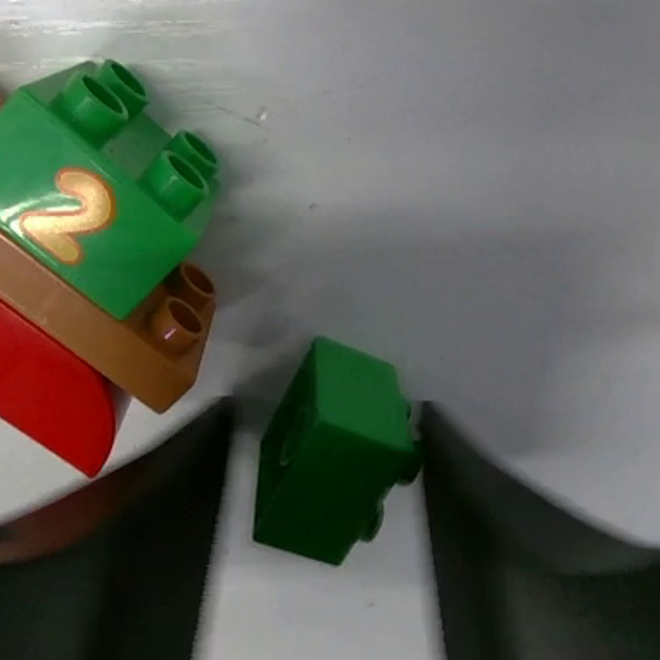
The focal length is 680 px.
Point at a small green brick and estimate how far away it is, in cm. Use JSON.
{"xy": [337, 439], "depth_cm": 11.8}
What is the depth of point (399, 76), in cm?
12.0
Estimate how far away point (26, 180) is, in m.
0.095
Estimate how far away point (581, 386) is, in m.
0.152
